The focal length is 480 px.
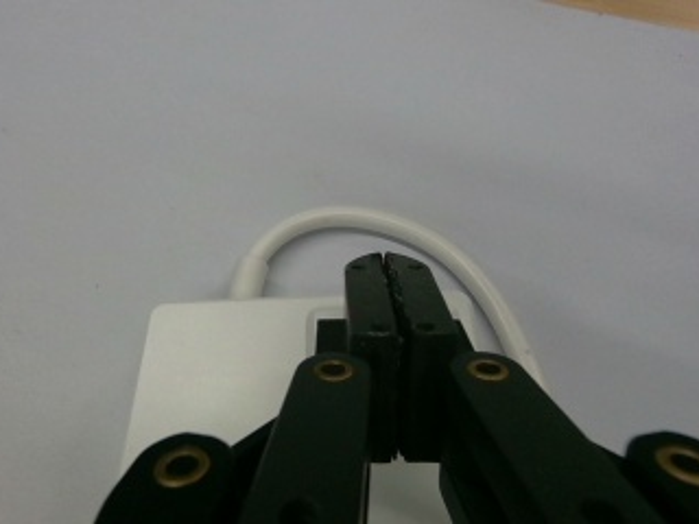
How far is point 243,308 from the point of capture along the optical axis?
4.86 inches

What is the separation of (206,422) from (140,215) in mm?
93

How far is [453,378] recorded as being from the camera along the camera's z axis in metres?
0.070

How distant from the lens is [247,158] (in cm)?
18.5

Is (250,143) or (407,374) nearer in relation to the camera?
(407,374)

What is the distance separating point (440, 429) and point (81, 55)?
9.34 inches

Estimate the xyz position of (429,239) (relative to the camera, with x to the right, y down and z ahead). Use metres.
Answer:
(0.027, -0.008, 0.160)

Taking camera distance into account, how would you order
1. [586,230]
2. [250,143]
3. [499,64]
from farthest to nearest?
[499,64]
[250,143]
[586,230]

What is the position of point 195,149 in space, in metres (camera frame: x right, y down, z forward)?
(-0.061, -0.045, 0.188)

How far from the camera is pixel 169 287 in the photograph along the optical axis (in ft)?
0.511

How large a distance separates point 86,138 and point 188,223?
0.220ft

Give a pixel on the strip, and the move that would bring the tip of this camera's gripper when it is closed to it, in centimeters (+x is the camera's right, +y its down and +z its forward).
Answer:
(217, 370), offset (-3.9, 2.0, 0.3)

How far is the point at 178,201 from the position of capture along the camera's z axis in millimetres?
174

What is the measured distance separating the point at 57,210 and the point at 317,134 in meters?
0.102

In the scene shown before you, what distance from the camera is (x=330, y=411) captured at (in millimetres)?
63

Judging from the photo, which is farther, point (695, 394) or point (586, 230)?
point (586, 230)

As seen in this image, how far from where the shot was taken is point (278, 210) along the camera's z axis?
0.563 ft

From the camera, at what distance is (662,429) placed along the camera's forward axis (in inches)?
5.15
